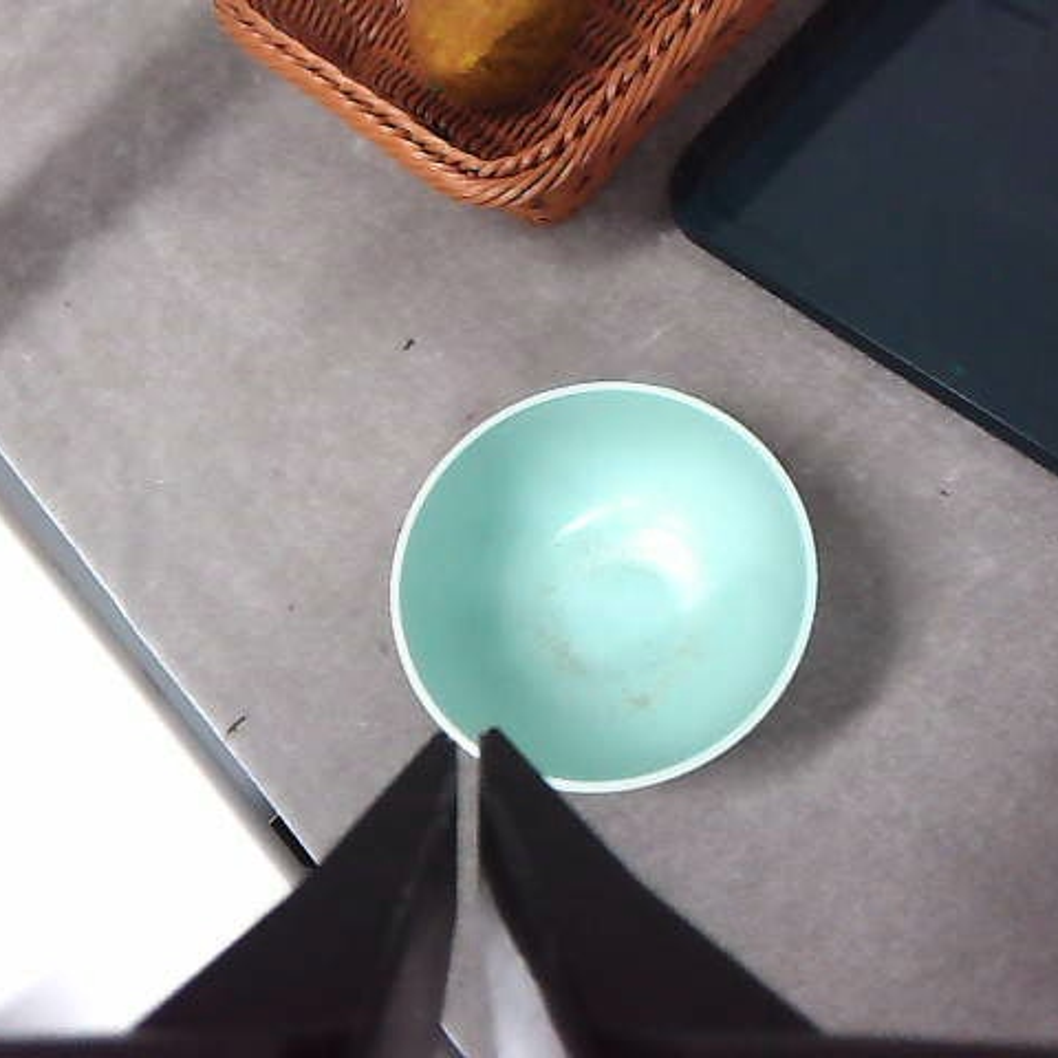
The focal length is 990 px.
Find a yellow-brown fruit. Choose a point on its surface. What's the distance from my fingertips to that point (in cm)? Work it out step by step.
Where the fingertips would meet: pixel (470, 764), depth ≈ 12.3 cm
Yellow-brown fruit: pixel (492, 38), depth ≈ 36.9 cm
Ahead = object depth - fingertip depth = 36.9 - 12.3 = 24.6 cm
Right of the fingertips ≈ 1.0 cm
Down from the fingertips ≈ -21.0 cm
Total distance = √(ahead² + right² + down²) = √(24.6² + 1.0² + (-21.0)²) = 32.4 cm
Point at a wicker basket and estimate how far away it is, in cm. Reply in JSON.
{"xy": [510, 133], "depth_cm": 39.8}
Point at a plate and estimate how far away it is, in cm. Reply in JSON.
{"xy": [975, 221], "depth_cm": 33.4}
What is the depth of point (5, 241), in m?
0.471
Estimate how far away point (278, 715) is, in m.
0.351
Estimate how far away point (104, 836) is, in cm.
35.2
